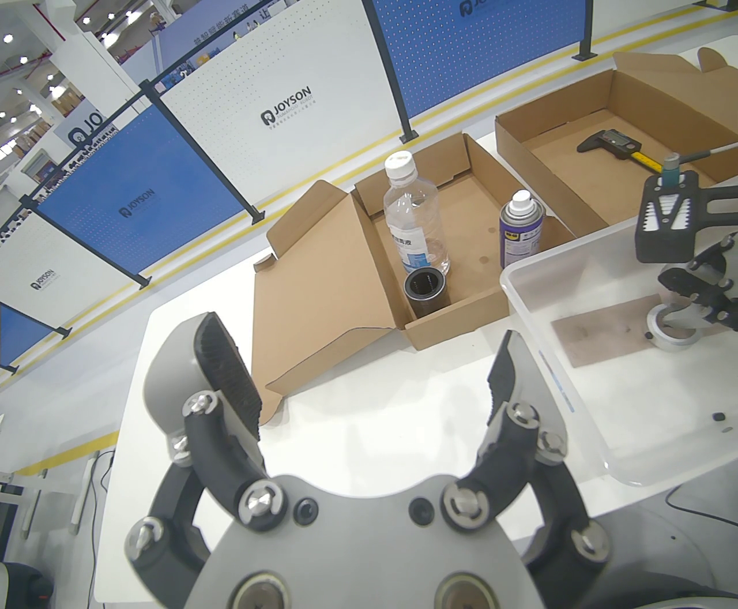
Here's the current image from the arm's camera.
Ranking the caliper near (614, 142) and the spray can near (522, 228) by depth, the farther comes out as the caliper.
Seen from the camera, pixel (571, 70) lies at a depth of 5.9 feet.
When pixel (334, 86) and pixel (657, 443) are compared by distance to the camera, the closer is pixel (657, 443).
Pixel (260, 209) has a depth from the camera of 8.3 feet.
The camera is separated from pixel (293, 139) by 7.0 feet.
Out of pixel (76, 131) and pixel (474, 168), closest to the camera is pixel (474, 168).
